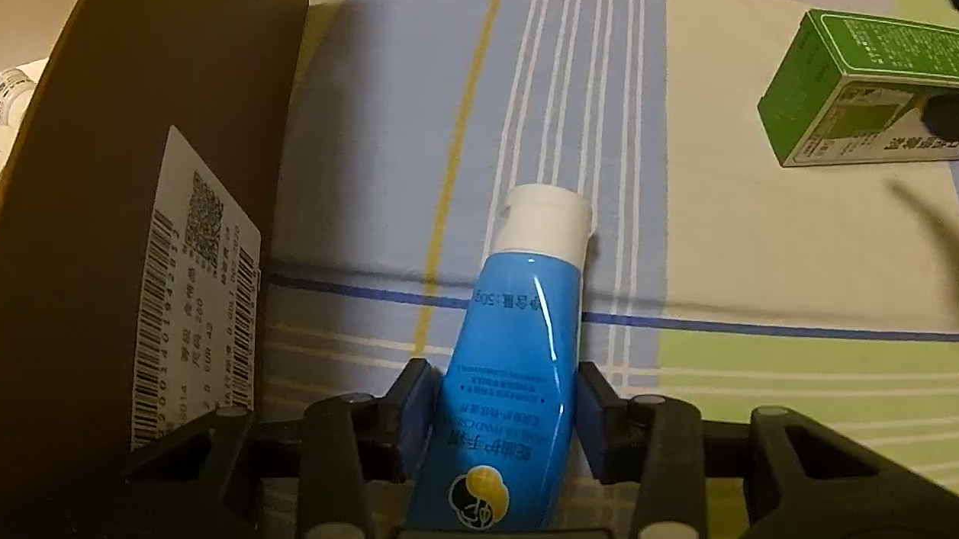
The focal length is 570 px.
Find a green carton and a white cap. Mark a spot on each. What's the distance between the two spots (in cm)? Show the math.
Green carton: pixel (876, 104), depth: about 16.5 cm
White cap: pixel (545, 222), depth: about 16.1 cm
Offset in the image plane: about 12.7 cm
Depth offset = 16.5 - 16.1 = 0.4 cm
Straight-line distance = sqrt(offset in the image plane^2 + depth offset^2) = sqrt(12.7^2 + 0.4^2) = 12.7 cm
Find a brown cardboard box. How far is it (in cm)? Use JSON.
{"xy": [159, 120], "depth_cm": 10.5}
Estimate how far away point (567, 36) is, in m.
0.226
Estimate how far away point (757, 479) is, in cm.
7.6
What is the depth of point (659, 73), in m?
0.218
